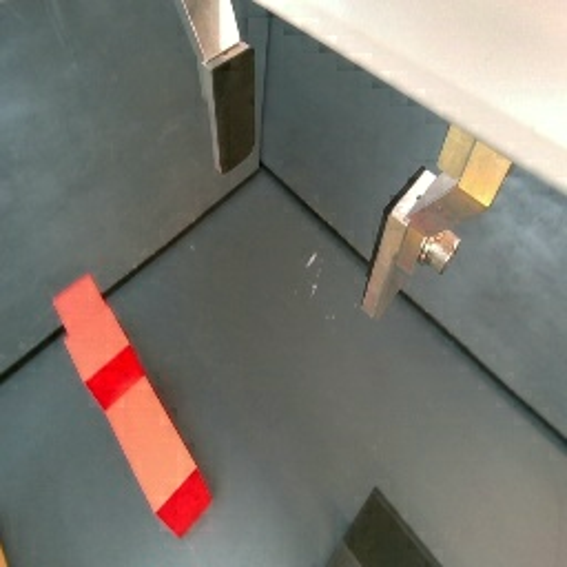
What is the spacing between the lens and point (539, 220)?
257 millimetres

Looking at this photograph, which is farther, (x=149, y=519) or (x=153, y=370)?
(x=153, y=370)

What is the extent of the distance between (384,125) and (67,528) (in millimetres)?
366

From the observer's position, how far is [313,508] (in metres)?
0.265

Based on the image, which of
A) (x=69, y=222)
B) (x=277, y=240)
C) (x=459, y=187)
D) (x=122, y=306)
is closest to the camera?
(x=459, y=187)

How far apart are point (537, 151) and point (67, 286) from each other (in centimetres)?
36.3

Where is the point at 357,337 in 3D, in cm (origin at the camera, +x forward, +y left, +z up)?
(33.4, -7.8, -3.8)

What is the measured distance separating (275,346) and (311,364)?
0.036m

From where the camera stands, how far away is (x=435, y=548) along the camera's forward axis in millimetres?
253

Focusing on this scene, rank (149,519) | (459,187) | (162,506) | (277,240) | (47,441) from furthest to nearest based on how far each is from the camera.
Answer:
(277,240) > (47,441) > (149,519) > (162,506) > (459,187)

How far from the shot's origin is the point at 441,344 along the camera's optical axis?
1.089ft

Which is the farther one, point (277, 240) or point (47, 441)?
point (277, 240)

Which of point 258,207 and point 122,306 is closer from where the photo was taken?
point 122,306

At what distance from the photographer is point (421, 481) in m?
0.274

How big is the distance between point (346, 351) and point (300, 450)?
0.085 meters

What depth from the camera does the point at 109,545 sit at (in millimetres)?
251

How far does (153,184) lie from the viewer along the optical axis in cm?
35.7

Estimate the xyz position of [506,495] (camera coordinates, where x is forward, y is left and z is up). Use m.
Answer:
(0.270, -0.180, -0.123)

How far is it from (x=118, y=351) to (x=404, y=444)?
22.8cm

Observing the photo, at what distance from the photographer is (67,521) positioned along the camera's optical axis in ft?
0.846

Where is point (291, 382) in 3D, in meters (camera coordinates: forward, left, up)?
(0.312, -0.013, -0.065)

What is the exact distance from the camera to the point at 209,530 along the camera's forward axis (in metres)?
0.257

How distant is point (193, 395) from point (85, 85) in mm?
215
